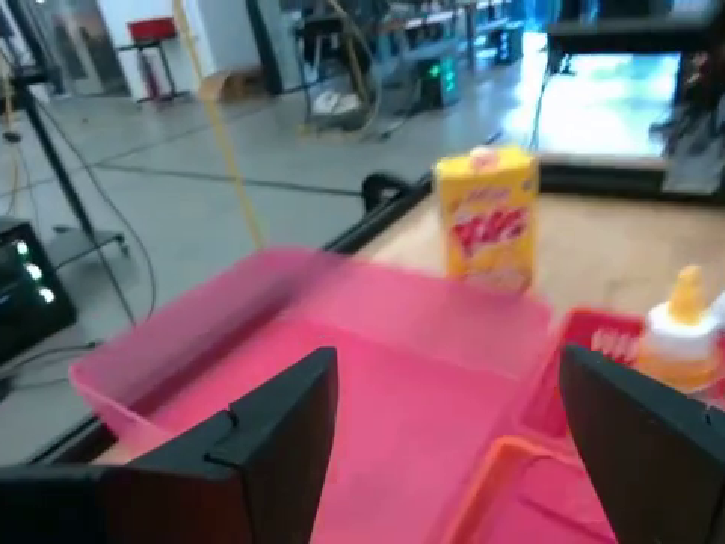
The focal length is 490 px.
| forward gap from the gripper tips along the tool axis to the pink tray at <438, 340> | 0.227 metres |
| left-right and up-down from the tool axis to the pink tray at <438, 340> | right: 0.016 metres, then down: 0.111 metres |
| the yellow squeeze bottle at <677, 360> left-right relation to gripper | right |
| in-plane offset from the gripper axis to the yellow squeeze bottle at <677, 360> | right: 0.113 metres, then down: 0.054 metres |
